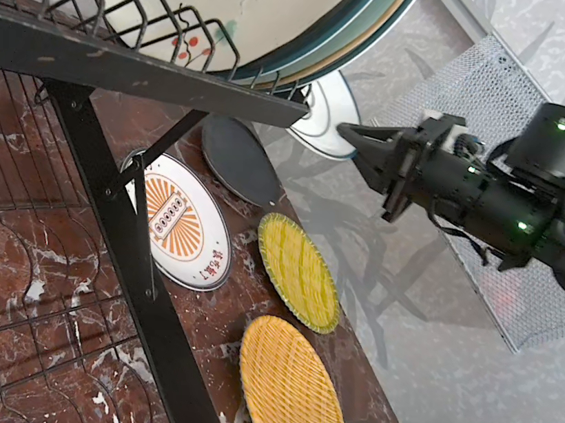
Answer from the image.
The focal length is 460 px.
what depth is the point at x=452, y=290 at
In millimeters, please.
About 821 mm
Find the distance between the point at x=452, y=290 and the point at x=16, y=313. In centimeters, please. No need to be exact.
About 67 cm
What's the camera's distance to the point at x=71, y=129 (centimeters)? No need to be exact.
About 43 cm
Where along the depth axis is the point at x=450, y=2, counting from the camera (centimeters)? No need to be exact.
About 80 cm
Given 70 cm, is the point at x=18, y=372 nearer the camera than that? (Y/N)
Y
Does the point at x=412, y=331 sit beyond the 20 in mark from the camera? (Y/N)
Y
